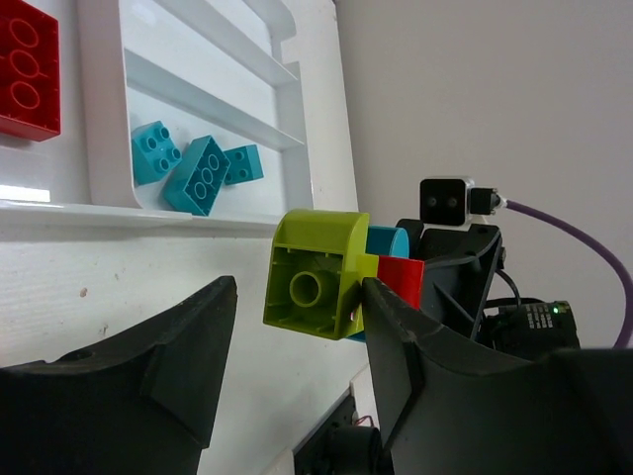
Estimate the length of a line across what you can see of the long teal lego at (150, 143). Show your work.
True span ≈ 3.6 cm
Edge pixels: (145, 125), (161, 178)
Apparent span = √((161 - 145)² + (178 - 125)²) = 55 px
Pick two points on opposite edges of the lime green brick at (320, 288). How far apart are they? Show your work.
True span ≈ 4.6 cm
Edge pixels: (315, 335), (330, 212)
Apparent span = √((330 - 315)² + (335 - 212)²) = 124 px
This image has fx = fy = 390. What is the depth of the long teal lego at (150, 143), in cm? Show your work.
Depth = focal length × true span / apparent span = 390 × 3.6 / 55 = 25.5 cm
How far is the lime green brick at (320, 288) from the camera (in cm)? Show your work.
Depth = focal length × true span / apparent span = 390 × 4.6 / 124 = 14.5 cm
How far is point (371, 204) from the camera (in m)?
0.778
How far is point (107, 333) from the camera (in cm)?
23.9
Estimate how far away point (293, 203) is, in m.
0.469
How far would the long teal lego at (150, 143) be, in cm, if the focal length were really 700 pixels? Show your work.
Depth = focal length × true span / apparent span = 700 × 3.6 / 55 = 45.8 cm
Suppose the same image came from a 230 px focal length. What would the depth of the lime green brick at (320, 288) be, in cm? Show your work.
Depth = focal length × true span / apparent span = 230 × 4.6 / 124 = 8.5 cm
